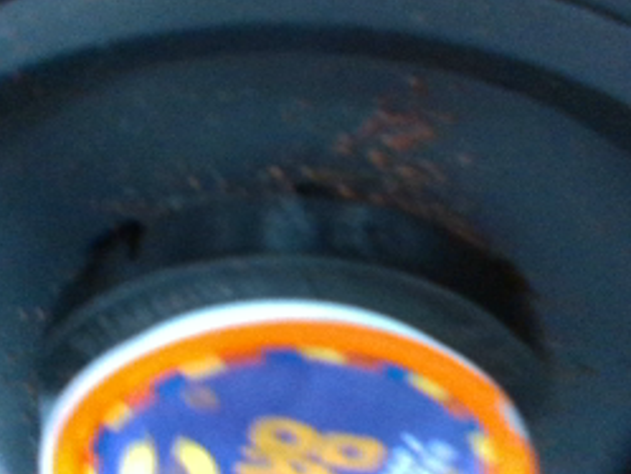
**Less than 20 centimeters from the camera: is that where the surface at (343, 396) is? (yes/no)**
Yes

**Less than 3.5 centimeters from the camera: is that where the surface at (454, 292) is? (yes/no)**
No

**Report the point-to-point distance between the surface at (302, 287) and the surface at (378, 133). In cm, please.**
1.5

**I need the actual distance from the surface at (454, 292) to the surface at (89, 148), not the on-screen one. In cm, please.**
3.6

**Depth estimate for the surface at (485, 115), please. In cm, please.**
6.7

